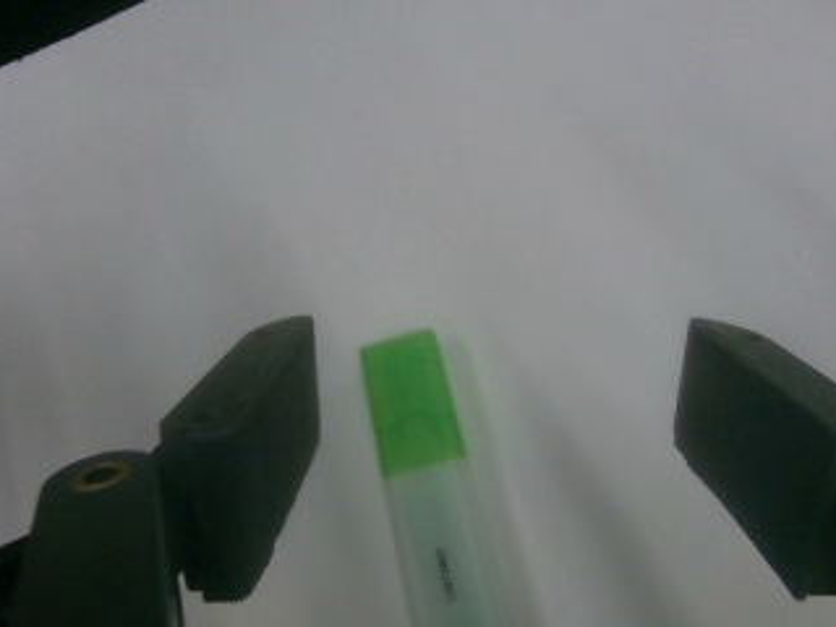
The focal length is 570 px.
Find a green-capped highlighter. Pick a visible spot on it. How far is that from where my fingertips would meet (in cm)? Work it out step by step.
Where the fingertips would meet: at (491, 346), depth ~ 11.2 cm
Green-capped highlighter: at (416, 434), depth ~ 15.8 cm
Forward = object depth - fingertip depth = 15.8 - 11.2 = 4.6 cm
Right of the fingertips ~ -1.7 cm
Down from the fingertips ~ 2.7 cm
Straight-line distance = sqrt(forward**2 + right**2 + down**2) = sqrt(4.6**2 + (-1.7)**2 + 2.7**2) = 5.6 cm
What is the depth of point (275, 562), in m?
0.166
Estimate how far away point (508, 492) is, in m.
0.164
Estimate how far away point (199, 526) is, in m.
0.067
